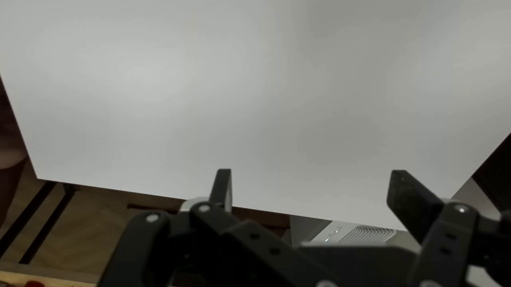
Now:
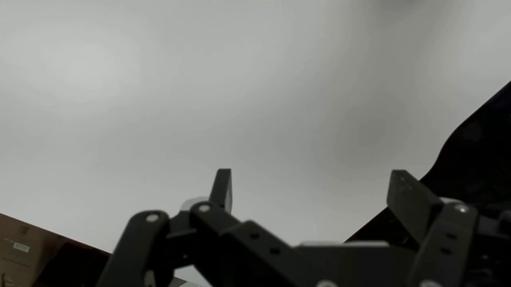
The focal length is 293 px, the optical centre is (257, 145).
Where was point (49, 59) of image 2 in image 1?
[185, 26]
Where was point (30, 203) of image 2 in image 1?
[188, 179]
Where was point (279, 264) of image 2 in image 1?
on the gripper
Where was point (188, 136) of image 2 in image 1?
[324, 62]
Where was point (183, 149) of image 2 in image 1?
[321, 79]
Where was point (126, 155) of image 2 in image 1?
[266, 103]
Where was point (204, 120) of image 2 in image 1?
[340, 37]
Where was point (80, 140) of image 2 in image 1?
[222, 102]
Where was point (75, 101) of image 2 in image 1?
[213, 62]
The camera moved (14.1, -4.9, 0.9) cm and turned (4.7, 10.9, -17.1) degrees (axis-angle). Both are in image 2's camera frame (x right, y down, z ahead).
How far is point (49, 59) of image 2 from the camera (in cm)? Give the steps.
Same point in image 1: (185, 26)
Lens distortion: small
Corrected for the turn = (185, 26) rotated by (-4.7, -10.9, 17.1) degrees = (163, 23)
Shift in x = 163 - 49 = 114 px
Pixels from centre = 163 - 257 = -94 px
Depth = (focal length · move right - pixels from centre · move ahead) / shift = (293 · 14.1 - (-94) · 0.9) / 114 = (4131.3 - (-84.6)) / 114 = 4215.9 / 114 = 37.0 cm
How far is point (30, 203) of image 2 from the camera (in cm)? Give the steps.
Same point in image 1: (188, 179)
Lens distortion: small
Corrected for the turn = (188, 179) rotated by (-4.7, -10.9, 17.1) degrees = (114, 174)
Shift in x = 114 - 30 = 84 px
Pixels from centre = 114 - 257 = -143 px
Depth = (focal length · move right - pixels from centre · move ahead) / shift = (293 · 14.1 - (-143) · 0.9) / 84 = (4131.3 - (-128.7)) / 84 = 4260 / 84 = 50.7 cm
